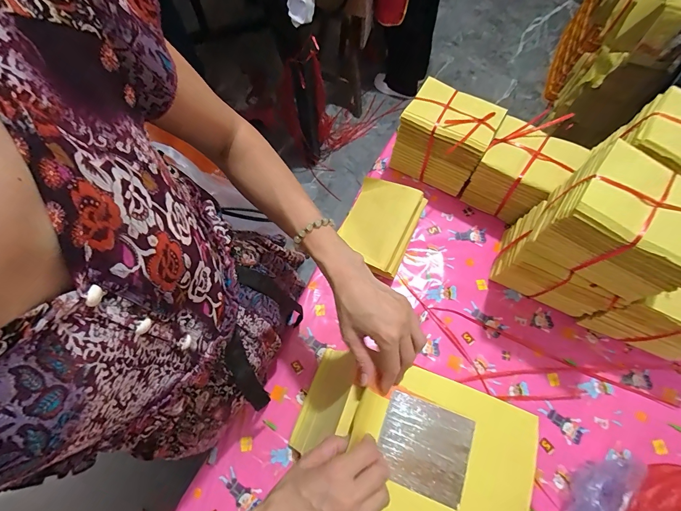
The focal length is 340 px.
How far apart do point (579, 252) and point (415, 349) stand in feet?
0.898

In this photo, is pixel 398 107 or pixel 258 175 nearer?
pixel 258 175

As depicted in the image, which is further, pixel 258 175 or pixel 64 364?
pixel 258 175

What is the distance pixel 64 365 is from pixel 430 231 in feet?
1.994

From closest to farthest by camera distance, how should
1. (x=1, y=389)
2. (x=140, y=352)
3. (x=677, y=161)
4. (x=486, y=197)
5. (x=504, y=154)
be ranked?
(x=1, y=389) → (x=140, y=352) → (x=677, y=161) → (x=504, y=154) → (x=486, y=197)

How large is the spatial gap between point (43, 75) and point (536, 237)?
54.2cm

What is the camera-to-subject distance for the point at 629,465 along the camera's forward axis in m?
0.524

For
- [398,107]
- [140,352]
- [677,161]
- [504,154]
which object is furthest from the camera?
[398,107]

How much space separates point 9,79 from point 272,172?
0.797 feet

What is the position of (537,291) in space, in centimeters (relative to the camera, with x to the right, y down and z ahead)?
(34.6, 6.2, 58.9)

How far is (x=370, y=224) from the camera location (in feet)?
2.076

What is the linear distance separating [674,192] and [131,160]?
57.7 centimetres

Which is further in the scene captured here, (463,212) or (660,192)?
(463,212)

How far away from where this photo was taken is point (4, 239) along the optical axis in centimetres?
15.1

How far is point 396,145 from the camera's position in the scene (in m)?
0.677

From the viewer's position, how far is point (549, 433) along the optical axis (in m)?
0.557

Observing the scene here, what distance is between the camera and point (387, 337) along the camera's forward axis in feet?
1.148

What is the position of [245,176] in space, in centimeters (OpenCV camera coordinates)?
(-10.9, -9.1, 38.7)

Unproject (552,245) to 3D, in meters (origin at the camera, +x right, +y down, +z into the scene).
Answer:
(0.302, -0.014, 0.478)

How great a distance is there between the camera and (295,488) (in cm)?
30.6

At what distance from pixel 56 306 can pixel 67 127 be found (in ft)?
0.325

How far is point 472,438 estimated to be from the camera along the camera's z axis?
0.388 m

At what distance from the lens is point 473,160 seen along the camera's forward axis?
23.76 inches
